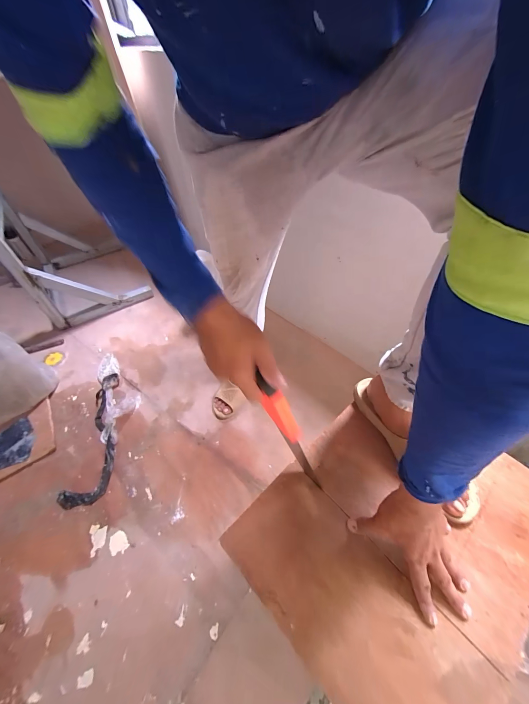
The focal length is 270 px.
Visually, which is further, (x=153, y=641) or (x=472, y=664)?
(x=153, y=641)

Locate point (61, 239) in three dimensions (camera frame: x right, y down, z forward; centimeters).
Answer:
(-134.0, -74.1, 175.1)

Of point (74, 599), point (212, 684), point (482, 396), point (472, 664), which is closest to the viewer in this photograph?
point (482, 396)

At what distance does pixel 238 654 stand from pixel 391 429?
0.664 meters

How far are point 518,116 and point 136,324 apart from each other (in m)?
1.554

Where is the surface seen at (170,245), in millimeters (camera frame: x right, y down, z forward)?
(-109, -124, 309)

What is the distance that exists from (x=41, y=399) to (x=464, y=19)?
1.506 m

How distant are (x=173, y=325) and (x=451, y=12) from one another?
1359 millimetres

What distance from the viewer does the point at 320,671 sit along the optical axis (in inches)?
13.09

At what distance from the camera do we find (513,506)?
1.472 feet

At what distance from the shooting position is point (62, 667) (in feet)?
2.080

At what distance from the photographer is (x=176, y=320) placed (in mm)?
1426

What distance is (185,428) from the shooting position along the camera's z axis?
3.343 feet

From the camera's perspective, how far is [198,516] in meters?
0.826

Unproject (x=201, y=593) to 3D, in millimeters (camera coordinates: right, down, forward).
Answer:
(-167, 644, 708)

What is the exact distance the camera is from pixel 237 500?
84.8cm

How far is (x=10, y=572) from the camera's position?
2.458 feet

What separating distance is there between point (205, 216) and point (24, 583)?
1080 mm

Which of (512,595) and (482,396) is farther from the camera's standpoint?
(512,595)

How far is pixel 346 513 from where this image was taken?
442 millimetres

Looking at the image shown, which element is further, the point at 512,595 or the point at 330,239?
the point at 330,239

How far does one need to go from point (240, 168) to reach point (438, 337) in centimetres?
42.0

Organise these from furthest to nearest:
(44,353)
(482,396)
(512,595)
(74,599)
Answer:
(44,353) → (74,599) → (512,595) → (482,396)
